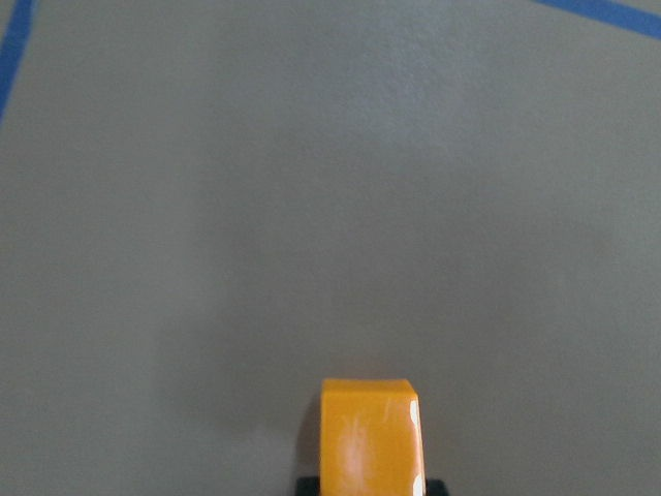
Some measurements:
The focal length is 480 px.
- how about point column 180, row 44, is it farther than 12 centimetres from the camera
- yes
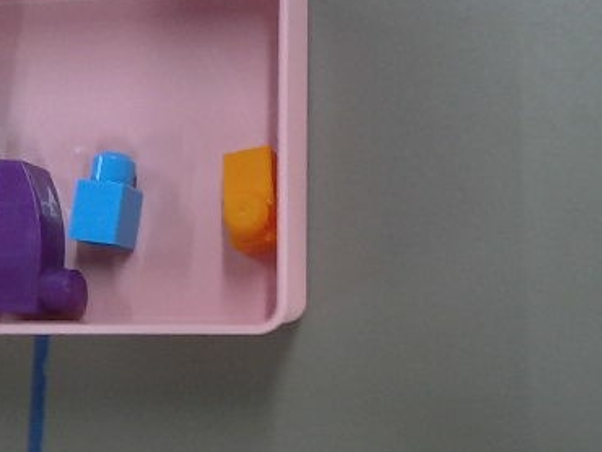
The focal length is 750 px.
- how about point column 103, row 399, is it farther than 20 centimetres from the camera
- yes
